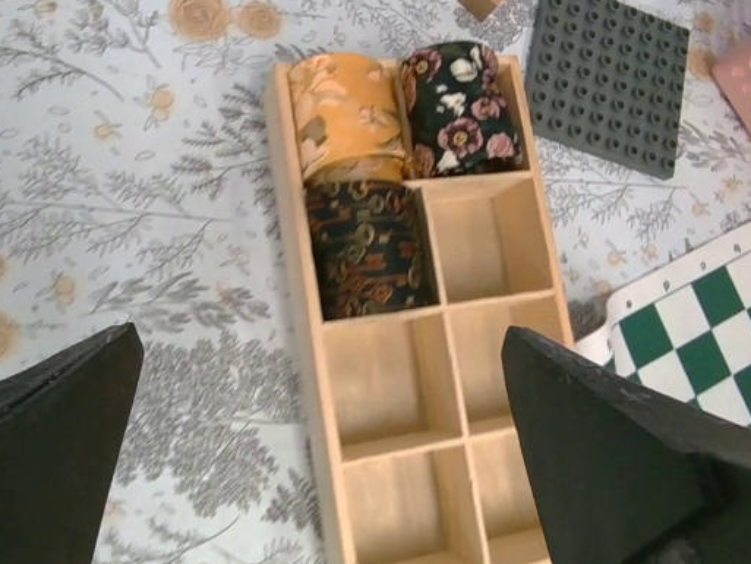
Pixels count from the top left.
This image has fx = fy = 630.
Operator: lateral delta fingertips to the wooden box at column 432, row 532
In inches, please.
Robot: 2.7in to the right to line up with the wooden box at column 432, row 532.
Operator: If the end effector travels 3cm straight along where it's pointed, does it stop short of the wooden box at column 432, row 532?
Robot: yes
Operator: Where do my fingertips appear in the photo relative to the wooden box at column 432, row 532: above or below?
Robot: In the photo, the fingertips are above the wooden box at column 432, row 532.
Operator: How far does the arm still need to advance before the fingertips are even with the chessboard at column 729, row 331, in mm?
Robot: 179mm in the pointing direction.
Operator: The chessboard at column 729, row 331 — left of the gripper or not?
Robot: no
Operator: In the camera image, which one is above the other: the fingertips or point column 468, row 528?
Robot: The fingertips appear above point column 468, row 528 in the camera image.
